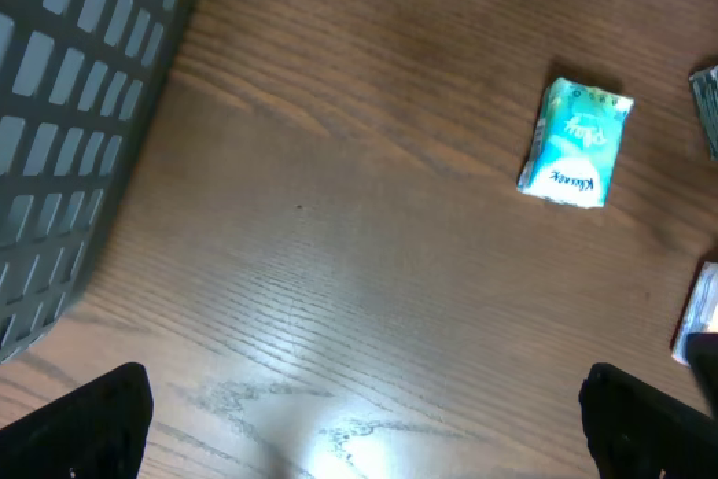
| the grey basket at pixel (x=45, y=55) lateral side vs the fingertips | left |
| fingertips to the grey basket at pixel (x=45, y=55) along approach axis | 124 mm |
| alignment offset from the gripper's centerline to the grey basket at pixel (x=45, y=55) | left 130 mm; up 58 mm |
